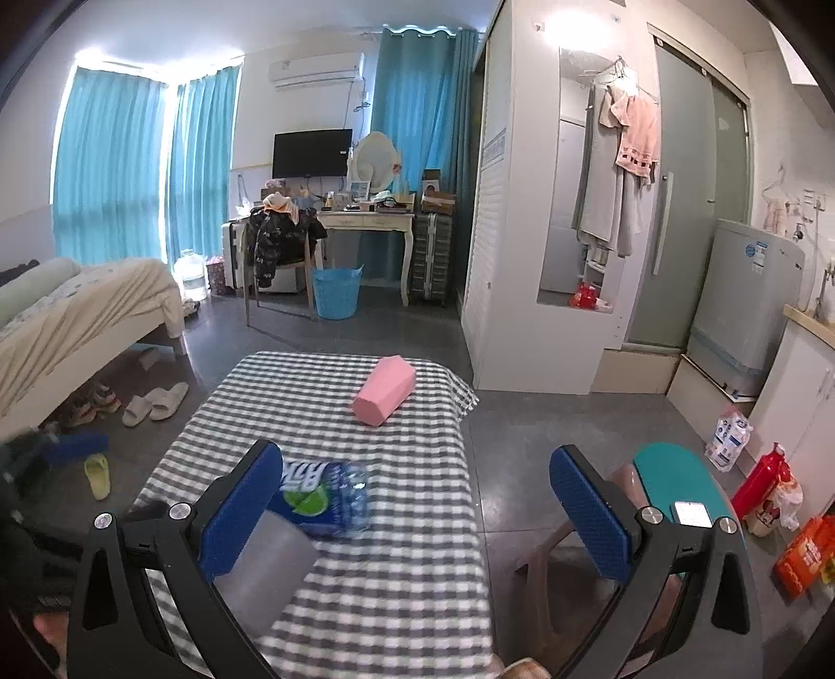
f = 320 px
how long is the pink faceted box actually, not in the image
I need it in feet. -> 0.4
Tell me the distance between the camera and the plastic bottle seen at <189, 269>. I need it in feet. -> 7.3
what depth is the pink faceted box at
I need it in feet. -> 1.4
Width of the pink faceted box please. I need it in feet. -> 0.2
